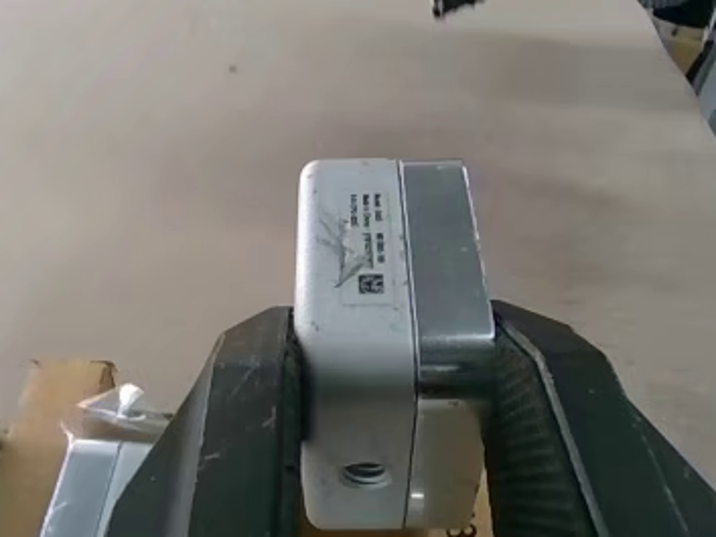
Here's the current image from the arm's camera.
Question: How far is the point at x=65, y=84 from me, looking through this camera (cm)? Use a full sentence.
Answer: The point at x=65, y=84 appears at a camera distance of 31.4 cm.

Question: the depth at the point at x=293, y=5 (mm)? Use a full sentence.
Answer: Looking through the camera, the point at x=293, y=5 is about 381 mm away.

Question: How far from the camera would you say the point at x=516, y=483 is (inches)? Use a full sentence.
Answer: The point at x=516, y=483 appears at a camera distance of 3.1 in.

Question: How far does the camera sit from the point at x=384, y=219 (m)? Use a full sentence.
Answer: In camera coordinates, the point at x=384, y=219 has a depth of 0.099 m.

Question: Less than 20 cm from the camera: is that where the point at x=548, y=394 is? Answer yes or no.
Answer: yes

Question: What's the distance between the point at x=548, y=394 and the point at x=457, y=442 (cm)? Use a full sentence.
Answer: The distance from the point at x=548, y=394 to the point at x=457, y=442 is 2.3 cm.

